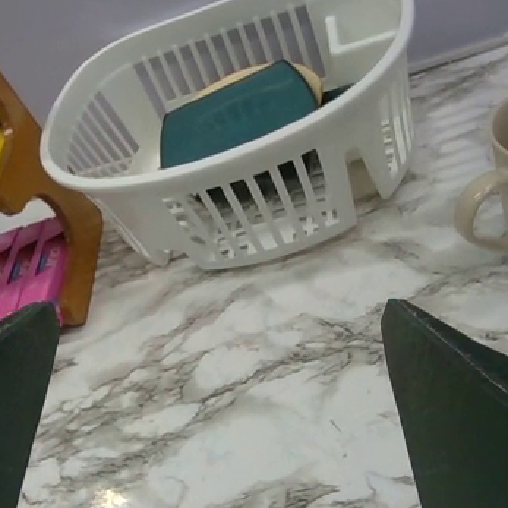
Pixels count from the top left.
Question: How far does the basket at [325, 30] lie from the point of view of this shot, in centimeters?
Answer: 69.9 cm.

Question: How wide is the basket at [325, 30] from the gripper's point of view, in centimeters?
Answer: 31.2 cm.

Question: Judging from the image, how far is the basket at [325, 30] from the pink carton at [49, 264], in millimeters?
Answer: 430 mm.

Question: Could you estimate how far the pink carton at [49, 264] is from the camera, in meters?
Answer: 0.646 m.

